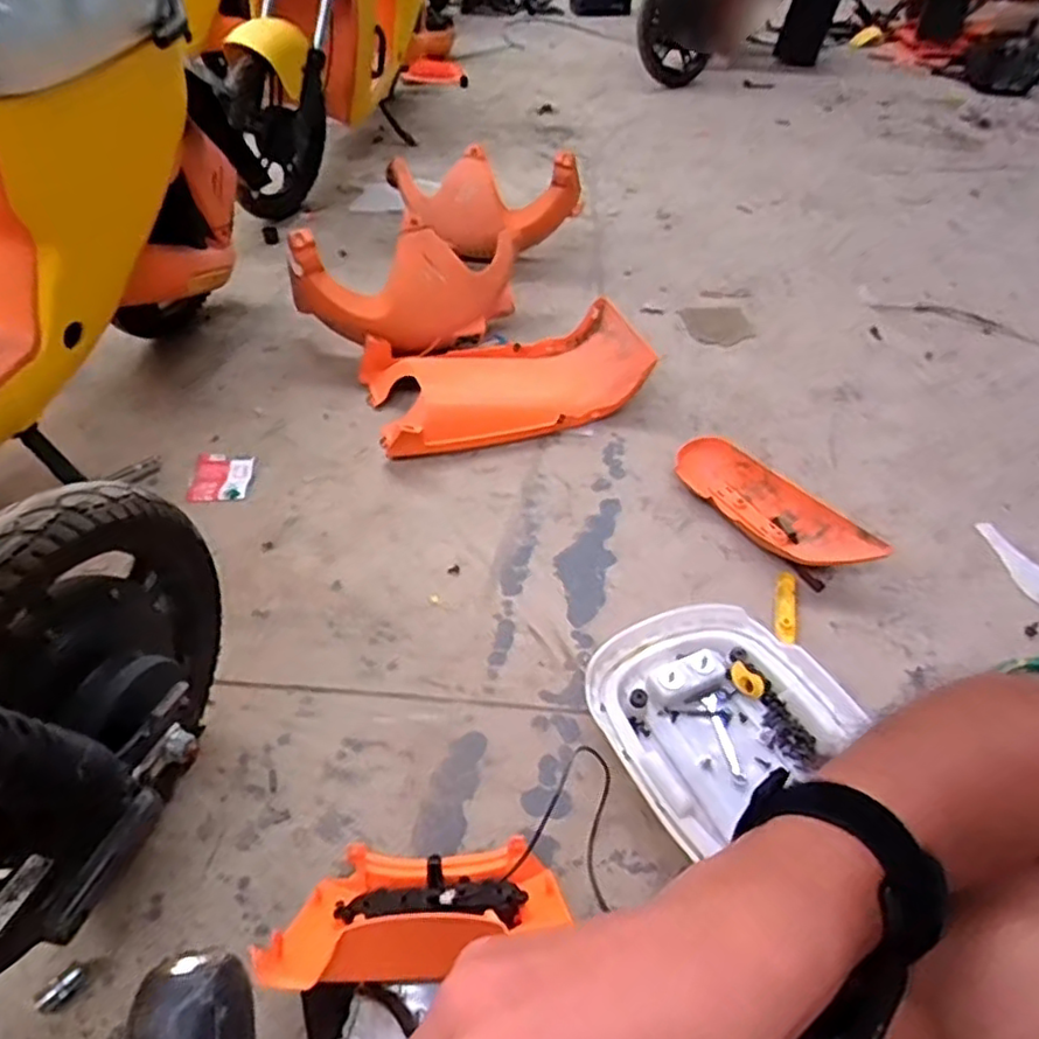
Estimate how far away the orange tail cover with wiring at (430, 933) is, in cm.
62.9
